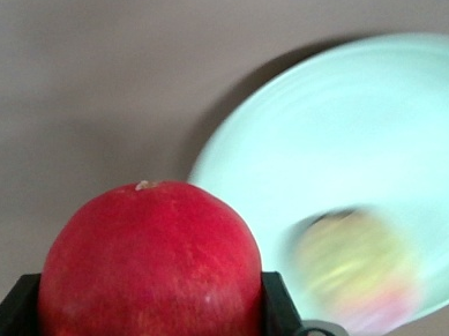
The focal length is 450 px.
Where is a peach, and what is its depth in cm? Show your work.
Position in the image: (358, 280)
Edge pixels: (315, 303), (401, 240)
Size in pixels = sqrt((401 - 315)^2 + (303 - 240)^2) = 107 px
True size: about 7.0 cm
Depth = focal length * true size / size in pixels = 450 * 7.0 / 107 = 29.4 cm
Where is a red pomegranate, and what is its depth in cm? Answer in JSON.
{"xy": [150, 291], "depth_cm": 12.3}
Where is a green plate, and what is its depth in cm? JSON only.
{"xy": [408, 136], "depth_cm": 28.7}
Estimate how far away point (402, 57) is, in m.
0.26
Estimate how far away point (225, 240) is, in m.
0.14
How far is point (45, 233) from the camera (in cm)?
32.2
